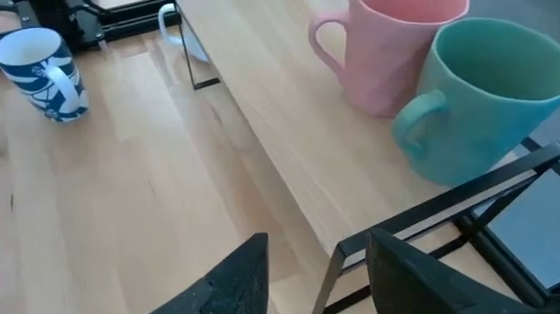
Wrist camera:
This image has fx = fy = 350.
1. What horizontal-and-vertical displacement aligns the gripper with the pink mug at column 391, row 26?
right 6.5 centimeters / up 7.9 centimeters
2. The gripper needs to line up with the green mug at column 498, row 80; what side-to-side move does that take?
right 14.6 centimeters
3. tcp to the pink mug at column 391, row 26 along the approach axis, how far
17.1 centimeters
4. How far does the arm still need to advance before the fingertips are even with the green mug at column 498, row 80?
16.9 centimeters
5. In this camera frame, is the green mug at column 498, row 80 above or below where the gripper is pointing, i.e. should it move up or down?
up
